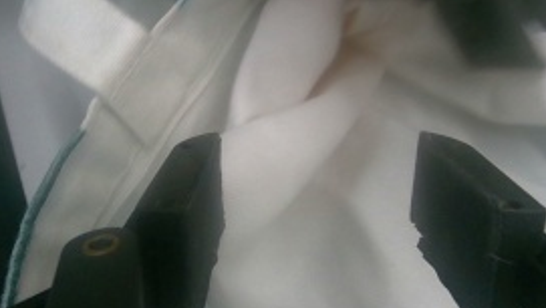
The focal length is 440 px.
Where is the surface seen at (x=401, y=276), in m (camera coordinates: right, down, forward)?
(0.048, 0.045, 0.162)

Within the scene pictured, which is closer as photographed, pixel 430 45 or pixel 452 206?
pixel 452 206

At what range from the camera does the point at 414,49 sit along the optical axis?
0.179 metres

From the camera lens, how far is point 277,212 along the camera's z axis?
0.172 metres

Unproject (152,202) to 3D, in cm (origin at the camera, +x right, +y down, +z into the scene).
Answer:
(-2.0, 0.8, 7.3)

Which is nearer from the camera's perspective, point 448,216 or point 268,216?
point 448,216

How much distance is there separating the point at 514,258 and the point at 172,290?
5.5cm

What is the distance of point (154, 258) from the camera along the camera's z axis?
71mm

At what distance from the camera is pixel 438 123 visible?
18.3cm

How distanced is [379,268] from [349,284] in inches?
0.50

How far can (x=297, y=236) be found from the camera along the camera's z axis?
173mm

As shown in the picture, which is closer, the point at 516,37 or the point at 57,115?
the point at 516,37

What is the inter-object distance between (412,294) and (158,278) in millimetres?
117

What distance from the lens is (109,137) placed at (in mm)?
125

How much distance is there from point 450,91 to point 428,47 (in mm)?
21

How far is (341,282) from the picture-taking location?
16.6 centimetres

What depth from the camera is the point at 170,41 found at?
5.22 inches
